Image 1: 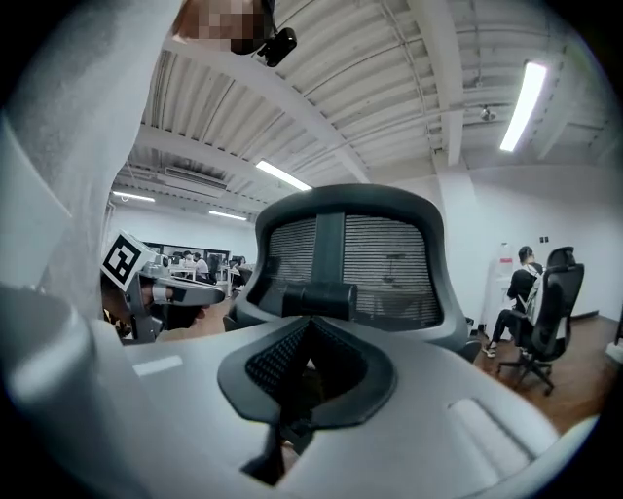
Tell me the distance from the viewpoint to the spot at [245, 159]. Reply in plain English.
The depth of the spot at [245, 159] is 2.40 m.
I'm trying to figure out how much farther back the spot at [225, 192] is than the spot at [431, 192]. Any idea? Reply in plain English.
Compared with the spot at [431, 192], the spot at [225, 192] is farther from the lens by 1.56 m.
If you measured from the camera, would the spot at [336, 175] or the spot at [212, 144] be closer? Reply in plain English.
Between the spot at [336, 175] and the spot at [212, 144], the one that comes first in depth is the spot at [212, 144].
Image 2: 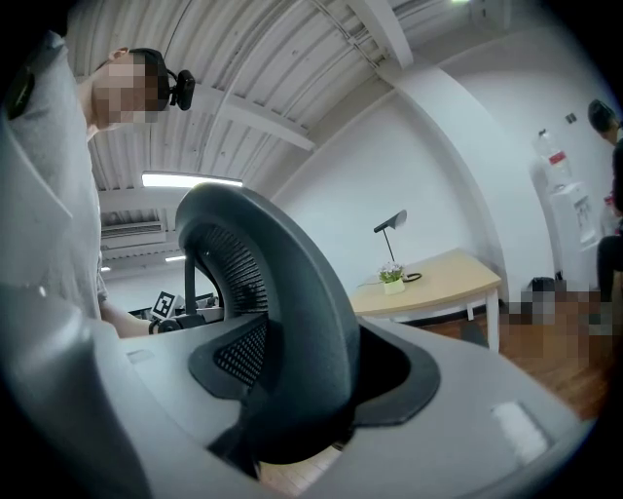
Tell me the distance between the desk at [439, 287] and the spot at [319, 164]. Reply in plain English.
Straight-line distance, the desk at [439, 287] to the spot at [319, 164]: 2.00 m.
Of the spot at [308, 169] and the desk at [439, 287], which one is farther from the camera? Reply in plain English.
Depth comparison of the desk at [439, 287] and the spot at [308, 169]: the farther is the spot at [308, 169].
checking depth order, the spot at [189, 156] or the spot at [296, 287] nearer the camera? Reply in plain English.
Depth-wise, of the spot at [189, 156] and the spot at [296, 287], the nearer is the spot at [296, 287].
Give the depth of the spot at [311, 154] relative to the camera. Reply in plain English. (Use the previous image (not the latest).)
The spot at [311, 154] appears at a camera distance of 2.36 m.
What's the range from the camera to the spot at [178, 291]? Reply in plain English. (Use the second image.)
The spot at [178, 291] sits 3.30 m from the camera.
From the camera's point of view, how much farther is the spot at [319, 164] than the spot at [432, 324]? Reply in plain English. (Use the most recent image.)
The range offset of the spot at [319, 164] beyond the spot at [432, 324] is 0.71 m.
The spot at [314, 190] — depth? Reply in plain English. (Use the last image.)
The estimated depth of the spot at [314, 190] from the camera is 2.06 m.
